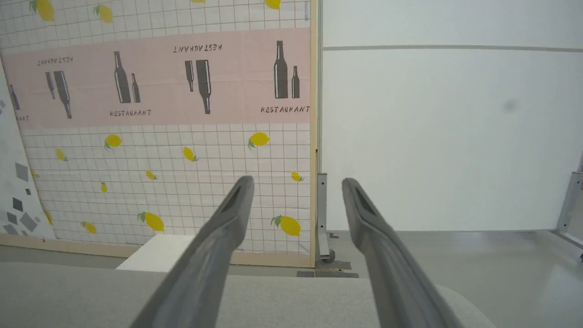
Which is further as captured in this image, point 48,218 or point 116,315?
point 48,218

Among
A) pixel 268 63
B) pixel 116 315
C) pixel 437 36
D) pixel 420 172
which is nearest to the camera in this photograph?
pixel 116 315

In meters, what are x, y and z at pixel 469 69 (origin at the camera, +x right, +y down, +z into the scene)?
(0.694, -0.367, 0.864)

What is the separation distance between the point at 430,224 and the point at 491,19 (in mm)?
866

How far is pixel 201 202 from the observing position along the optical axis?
2.980ft

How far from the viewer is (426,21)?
84.1cm

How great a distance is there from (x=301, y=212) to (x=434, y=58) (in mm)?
790

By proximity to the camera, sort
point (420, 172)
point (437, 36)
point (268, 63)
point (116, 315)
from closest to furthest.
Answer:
point (116, 315) < point (268, 63) < point (437, 36) < point (420, 172)

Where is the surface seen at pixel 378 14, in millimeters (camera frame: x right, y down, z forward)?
(329, -565, 849)

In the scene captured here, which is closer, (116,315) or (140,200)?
(116,315)

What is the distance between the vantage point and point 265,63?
0.758m

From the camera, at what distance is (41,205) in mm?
991

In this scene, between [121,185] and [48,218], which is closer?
[121,185]

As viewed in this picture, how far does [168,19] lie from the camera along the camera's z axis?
0.744 metres

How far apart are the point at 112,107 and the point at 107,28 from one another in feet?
0.907

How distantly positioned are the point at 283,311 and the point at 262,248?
1.991 feet

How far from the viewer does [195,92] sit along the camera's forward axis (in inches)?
31.49

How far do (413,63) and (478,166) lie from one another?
52.3 centimetres

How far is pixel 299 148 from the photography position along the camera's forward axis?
2.679ft

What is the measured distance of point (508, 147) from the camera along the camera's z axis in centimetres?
92.3

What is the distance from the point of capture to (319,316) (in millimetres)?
343

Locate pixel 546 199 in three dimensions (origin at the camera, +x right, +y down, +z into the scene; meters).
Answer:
(1.137, 0.166, 0.962)

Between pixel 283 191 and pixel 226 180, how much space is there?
0.228m
